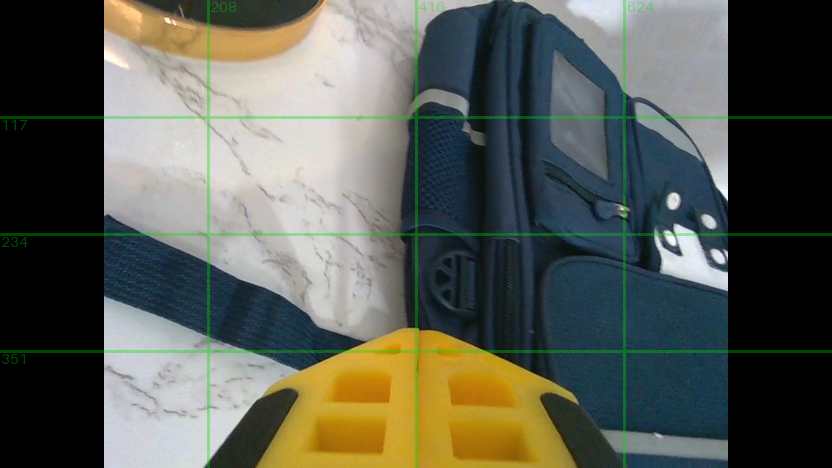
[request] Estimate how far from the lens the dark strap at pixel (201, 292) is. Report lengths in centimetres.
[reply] 14.3 centimetres
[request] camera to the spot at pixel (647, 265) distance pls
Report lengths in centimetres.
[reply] 26.6 centimetres
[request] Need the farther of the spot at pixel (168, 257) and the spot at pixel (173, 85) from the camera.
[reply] the spot at pixel (173, 85)
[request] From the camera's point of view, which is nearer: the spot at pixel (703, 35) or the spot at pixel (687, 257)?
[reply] the spot at pixel (687, 257)
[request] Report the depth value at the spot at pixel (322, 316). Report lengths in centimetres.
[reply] 17.4 centimetres
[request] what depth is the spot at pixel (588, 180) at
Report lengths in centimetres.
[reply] 25.4 centimetres
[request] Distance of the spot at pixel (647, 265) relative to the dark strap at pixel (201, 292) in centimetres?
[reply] 27.4 centimetres
